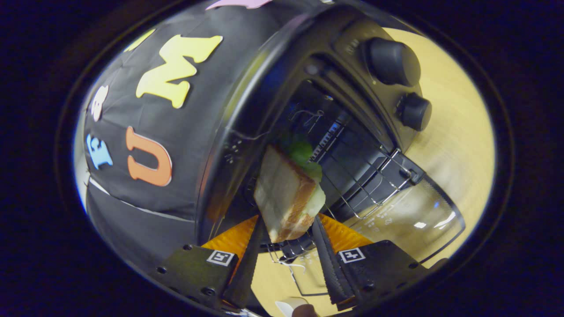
(1) Looking at this photo, would you say point 224,255 is nearer to the camera than point 214,86?
Solution: Yes
(2) Looking at this photo, would you say point 385,120 is nearer to the camera than point 400,139?
Solution: Yes
(3) Looking at this photo, would you say point 195,70 is nearer to the camera than point 390,227?
Solution: No
(4) What is the depth value of point 209,216? A rough figure will do.
Solution: Around 3 inches
